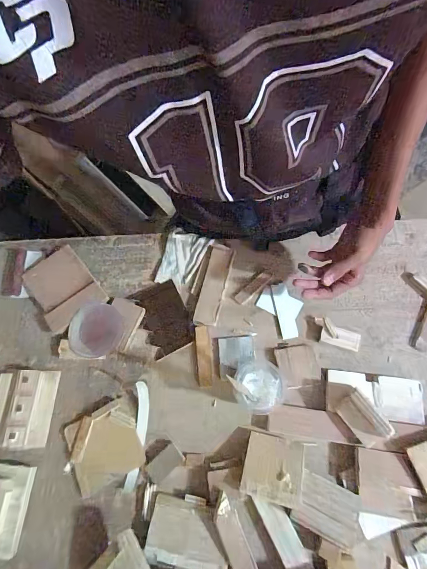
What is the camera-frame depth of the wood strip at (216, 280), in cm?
59.6
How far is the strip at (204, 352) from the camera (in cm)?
54.5
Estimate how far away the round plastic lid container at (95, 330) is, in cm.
57.1
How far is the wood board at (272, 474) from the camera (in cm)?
45.5
